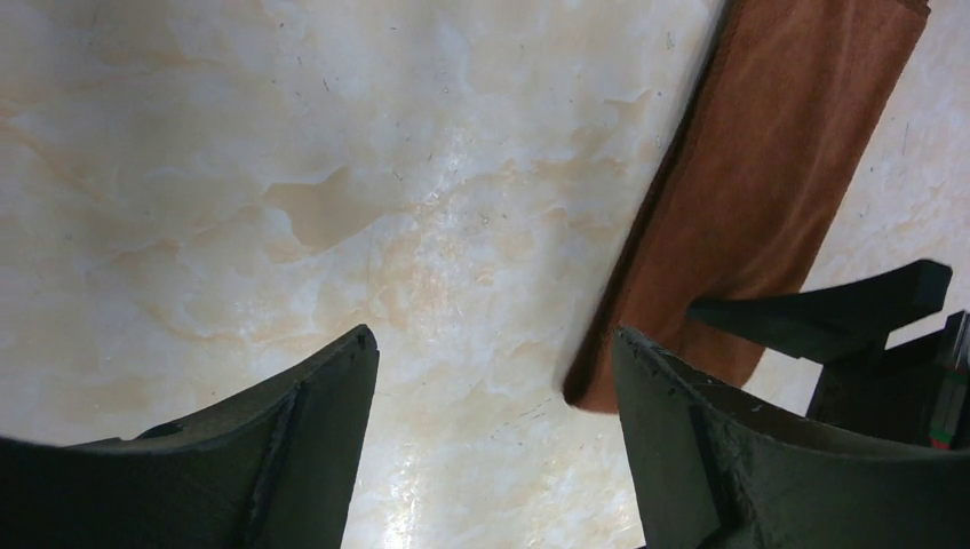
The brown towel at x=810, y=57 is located 10in from the end effector's fingertips.
